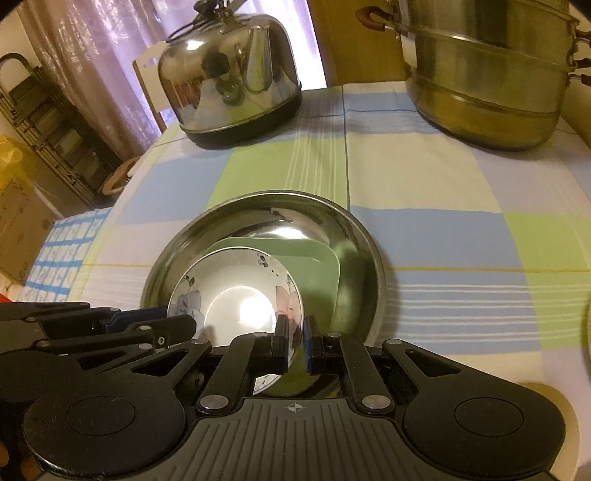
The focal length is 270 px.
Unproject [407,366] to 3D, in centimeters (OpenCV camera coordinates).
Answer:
(3.3, 3.2, 7.0)

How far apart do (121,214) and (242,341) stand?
0.397 m

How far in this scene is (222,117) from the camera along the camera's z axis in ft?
1.185

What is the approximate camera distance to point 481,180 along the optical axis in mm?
253

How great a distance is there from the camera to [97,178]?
165.0 cm

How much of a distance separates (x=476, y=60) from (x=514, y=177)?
145 millimetres

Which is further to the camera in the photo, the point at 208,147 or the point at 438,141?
the point at 208,147

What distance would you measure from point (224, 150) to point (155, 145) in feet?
0.711

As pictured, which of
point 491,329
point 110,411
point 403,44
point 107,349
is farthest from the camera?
point 403,44

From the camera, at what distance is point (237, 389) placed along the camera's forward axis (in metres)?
0.062

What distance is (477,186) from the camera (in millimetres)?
250

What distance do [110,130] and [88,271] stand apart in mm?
1829

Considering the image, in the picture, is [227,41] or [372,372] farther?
[227,41]

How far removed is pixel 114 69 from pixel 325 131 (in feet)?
5.269

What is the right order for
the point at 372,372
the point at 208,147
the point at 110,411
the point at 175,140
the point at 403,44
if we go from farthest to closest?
the point at 175,140 > the point at 208,147 > the point at 403,44 > the point at 372,372 > the point at 110,411

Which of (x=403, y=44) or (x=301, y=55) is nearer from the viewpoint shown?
(x=403, y=44)

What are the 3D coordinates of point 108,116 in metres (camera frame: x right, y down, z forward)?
(-1.293, -0.961, 1.415)

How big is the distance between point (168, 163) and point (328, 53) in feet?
1.176

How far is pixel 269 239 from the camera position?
0.259 meters

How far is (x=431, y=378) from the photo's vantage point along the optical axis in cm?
6.2

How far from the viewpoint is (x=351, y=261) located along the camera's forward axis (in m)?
0.217

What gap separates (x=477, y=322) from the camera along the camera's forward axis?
17.7 cm

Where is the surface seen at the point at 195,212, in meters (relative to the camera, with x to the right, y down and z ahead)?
(-0.125, -0.054, 0.330)
